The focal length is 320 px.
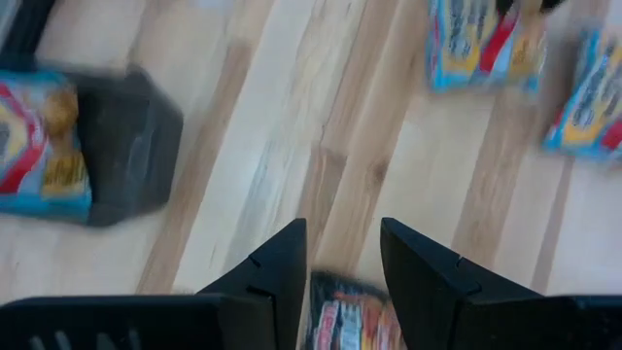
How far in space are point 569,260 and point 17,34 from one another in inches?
24.78

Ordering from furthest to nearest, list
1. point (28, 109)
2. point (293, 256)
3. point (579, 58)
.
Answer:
point (579, 58)
point (28, 109)
point (293, 256)

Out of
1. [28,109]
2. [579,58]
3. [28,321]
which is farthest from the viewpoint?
[579,58]

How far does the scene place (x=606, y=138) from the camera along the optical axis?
1.016 feet

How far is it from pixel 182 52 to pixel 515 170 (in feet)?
1.26

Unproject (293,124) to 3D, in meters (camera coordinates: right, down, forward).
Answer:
(-0.021, -0.057, 0.338)

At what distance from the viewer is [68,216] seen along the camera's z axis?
310 mm

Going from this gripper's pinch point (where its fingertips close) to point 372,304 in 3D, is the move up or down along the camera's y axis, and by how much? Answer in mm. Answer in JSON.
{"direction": "down", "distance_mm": 100}

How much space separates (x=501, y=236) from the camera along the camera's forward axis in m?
0.33

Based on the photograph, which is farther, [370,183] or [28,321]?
[370,183]

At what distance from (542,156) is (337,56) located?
0.806 feet

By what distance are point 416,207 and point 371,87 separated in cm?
13.7

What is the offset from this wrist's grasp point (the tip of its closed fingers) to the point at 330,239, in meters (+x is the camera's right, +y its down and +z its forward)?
(0.008, 0.045, 0.220)

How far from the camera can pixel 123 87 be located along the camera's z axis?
1.002 ft

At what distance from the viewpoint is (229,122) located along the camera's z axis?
1.111 feet

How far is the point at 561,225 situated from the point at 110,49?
524 millimetres

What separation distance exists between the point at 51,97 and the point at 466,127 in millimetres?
414

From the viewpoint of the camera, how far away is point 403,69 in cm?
34.2

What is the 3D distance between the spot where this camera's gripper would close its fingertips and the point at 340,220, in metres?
0.22

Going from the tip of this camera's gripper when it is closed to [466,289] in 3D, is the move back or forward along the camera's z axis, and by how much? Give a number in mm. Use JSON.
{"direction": "back", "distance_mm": 49}

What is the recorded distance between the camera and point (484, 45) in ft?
0.99

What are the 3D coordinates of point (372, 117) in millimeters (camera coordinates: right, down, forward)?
(64, -65, 339)

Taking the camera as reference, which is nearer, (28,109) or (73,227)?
(28,109)

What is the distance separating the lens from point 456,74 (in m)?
0.31

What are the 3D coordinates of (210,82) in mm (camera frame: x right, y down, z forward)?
(-112, -104, 342)

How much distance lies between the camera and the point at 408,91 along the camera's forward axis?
341mm

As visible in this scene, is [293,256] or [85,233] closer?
[293,256]
